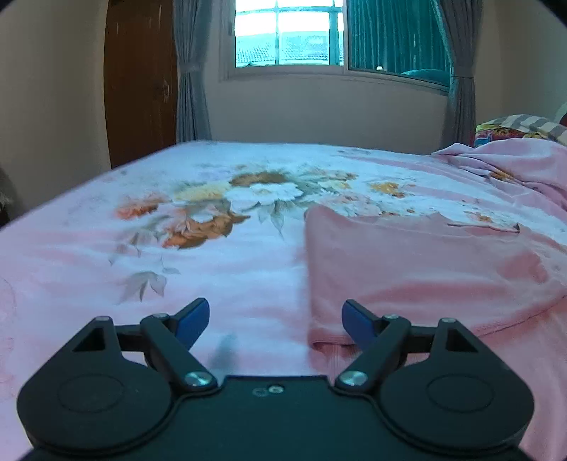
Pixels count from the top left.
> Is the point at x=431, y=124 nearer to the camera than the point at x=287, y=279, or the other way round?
point at x=287, y=279
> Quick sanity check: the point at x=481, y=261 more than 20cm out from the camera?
yes
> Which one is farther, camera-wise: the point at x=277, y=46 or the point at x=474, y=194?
point at x=277, y=46
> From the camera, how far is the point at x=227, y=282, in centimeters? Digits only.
23.0
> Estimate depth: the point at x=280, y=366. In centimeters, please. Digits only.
15.2
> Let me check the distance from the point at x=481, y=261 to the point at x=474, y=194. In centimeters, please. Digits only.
36.1
